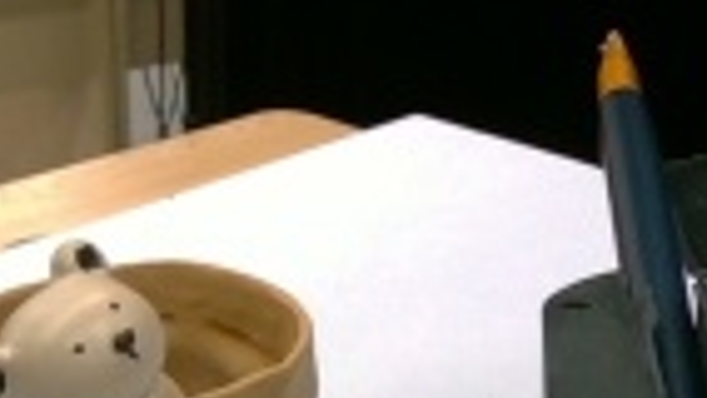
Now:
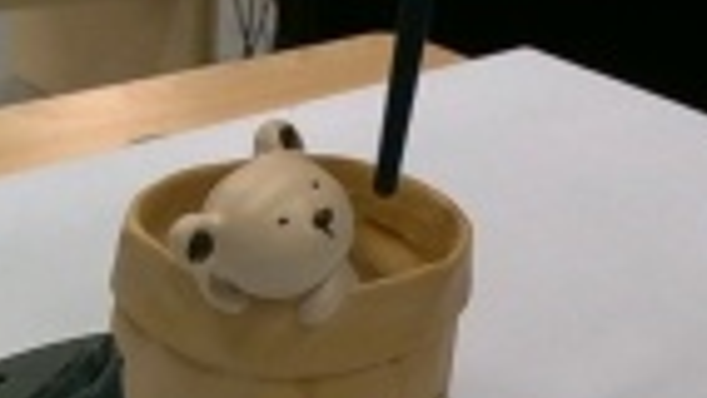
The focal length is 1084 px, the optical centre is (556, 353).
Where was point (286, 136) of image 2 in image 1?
[84, 256]
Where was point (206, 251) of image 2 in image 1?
out of view
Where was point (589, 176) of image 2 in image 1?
[478, 242]
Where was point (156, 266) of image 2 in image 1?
out of view
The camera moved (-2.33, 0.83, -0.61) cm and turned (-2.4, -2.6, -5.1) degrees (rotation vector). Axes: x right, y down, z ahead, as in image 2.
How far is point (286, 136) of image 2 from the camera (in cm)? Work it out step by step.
Same point in image 1: (84, 256)
Lens distortion: small
With the camera's turn undone = (84, 256) rotated by (2.4, 2.6, 5.1) degrees = (151, 173)
Disparity in x = 151 - 286 = -135 px
Pixels from centre = 151 - 556 = -405 px
Depth = (focal length · move right - pixels from centre · move ahead) / disparity = (1084 · (-2.33) - (-405) · (-0.61)) / (-135) = (-2525.72 - 247.05) / (-135) = -2772.77 / (-135) = 20.5 cm
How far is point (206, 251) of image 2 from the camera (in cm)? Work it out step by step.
Same point in image 1: out of view, so can't triangulate
Estimated depth ≈ 19.2 cm
